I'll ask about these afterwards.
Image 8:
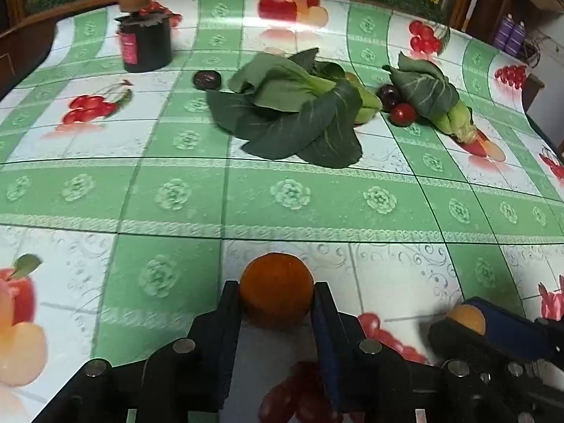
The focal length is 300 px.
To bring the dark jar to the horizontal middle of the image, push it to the right.
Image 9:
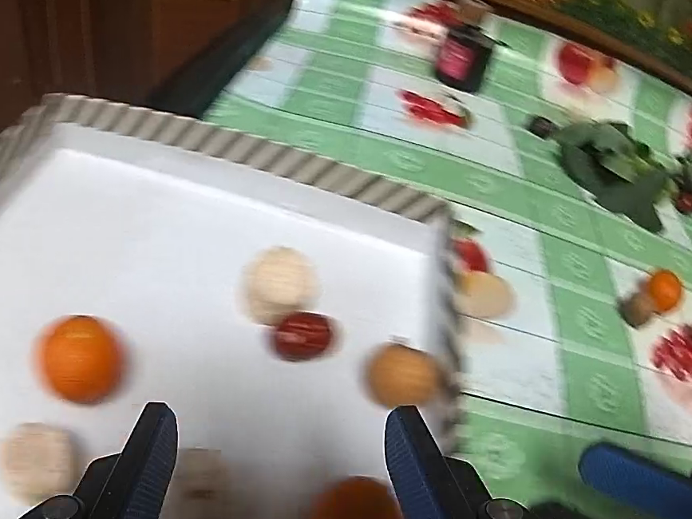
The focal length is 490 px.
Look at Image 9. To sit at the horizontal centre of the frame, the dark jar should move left.
